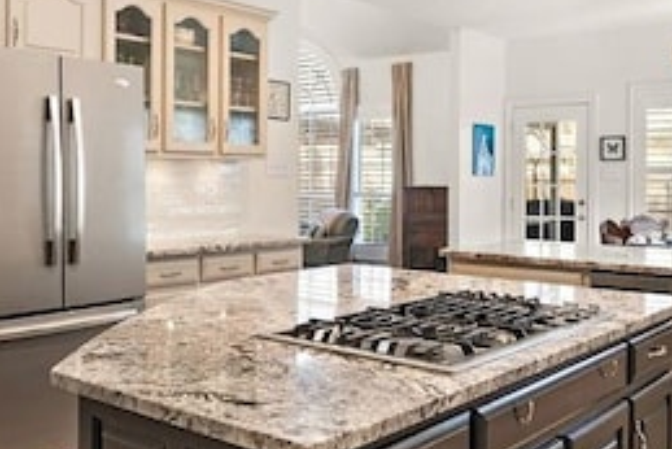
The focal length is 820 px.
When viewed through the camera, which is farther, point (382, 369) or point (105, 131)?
point (105, 131)

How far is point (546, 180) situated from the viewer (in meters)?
8.28

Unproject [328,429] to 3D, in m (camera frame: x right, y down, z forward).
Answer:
(-0.01, 0.31, 1.27)

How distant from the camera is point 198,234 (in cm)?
509

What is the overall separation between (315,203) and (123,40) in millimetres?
5972

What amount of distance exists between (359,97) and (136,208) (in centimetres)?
648

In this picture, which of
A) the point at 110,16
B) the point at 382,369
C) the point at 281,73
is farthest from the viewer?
the point at 281,73

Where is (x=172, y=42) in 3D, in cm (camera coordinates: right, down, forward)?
(-92, -103, 461)

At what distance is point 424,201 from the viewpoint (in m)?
8.97

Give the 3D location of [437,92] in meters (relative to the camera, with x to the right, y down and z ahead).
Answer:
(1.16, -1.51, 9.26)

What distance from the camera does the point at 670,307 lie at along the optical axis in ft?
7.95

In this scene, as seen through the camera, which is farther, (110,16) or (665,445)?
(110,16)

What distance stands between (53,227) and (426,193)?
5.99 meters

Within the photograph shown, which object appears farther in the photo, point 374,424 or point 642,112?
point 642,112

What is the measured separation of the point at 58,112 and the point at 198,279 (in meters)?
1.37

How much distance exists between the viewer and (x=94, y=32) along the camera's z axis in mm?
4249

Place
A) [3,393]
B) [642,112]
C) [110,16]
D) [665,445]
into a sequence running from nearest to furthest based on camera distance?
[665,445], [3,393], [110,16], [642,112]

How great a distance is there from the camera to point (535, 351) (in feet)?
5.81

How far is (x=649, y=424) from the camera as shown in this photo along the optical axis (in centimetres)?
236

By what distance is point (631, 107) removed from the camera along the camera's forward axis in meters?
7.69

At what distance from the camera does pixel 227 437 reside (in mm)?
1305

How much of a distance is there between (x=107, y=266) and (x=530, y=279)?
1912 mm

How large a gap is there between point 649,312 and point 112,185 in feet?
7.54
